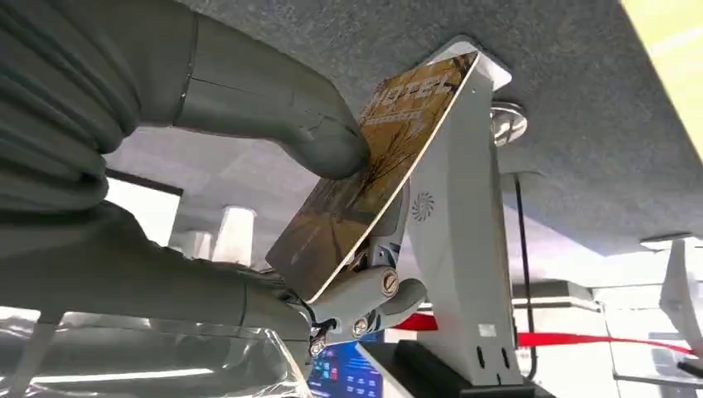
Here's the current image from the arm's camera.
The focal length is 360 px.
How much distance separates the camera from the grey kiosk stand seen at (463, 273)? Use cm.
around 92.9 cm
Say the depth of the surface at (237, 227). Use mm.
around 2738 mm
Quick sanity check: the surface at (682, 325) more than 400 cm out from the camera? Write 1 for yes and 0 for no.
0
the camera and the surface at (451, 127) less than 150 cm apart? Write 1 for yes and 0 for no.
1
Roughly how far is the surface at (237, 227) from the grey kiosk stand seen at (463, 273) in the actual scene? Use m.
around 2.151 m
